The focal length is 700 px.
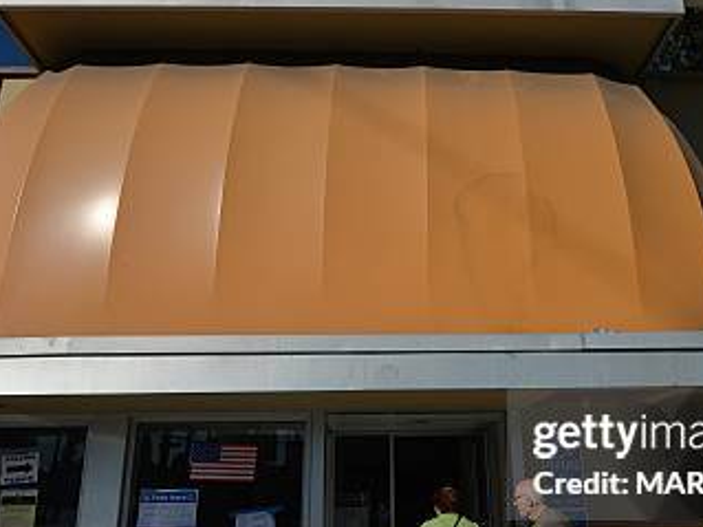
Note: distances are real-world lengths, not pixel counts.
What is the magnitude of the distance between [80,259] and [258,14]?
9.63ft

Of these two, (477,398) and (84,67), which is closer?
(477,398)

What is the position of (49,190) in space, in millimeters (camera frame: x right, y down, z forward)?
(-2450, -582, 5880)

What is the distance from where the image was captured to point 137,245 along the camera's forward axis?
5.55 m

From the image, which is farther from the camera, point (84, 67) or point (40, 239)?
point (84, 67)

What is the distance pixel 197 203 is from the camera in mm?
5667

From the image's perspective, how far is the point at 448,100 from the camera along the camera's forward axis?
6.32m

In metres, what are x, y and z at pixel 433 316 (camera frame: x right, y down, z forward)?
(0.62, 0.40, 5.25)

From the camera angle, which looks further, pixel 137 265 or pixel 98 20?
pixel 98 20

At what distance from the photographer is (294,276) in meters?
5.38

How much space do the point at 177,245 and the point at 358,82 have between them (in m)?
2.30

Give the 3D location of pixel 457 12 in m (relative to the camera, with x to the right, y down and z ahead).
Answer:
(1.01, -2.37, 6.74)

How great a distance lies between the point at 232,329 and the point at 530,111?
325 cm

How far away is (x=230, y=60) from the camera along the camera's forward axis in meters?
7.12

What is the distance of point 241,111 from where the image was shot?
20.3 feet

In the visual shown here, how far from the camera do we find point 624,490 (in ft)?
19.3

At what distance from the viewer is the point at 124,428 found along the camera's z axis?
6.11 m

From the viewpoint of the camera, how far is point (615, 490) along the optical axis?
5.89 m

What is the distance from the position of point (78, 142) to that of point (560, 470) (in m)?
5.05

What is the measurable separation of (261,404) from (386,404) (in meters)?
1.08

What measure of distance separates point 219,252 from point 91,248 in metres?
1.02
